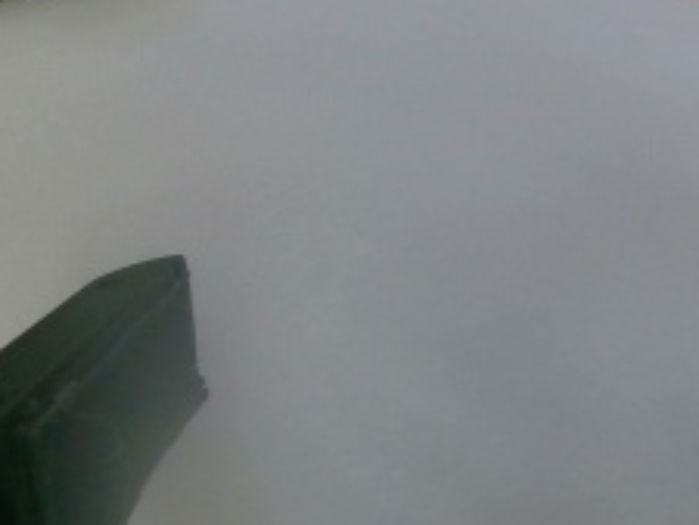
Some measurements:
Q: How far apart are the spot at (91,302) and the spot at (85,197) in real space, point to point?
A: Roughly 8 in
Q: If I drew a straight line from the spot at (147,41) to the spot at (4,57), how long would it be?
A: Roughly 3 in
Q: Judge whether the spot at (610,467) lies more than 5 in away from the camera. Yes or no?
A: Yes
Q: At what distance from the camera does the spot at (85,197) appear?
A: Roughly 10 in
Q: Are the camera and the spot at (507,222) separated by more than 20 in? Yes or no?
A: No
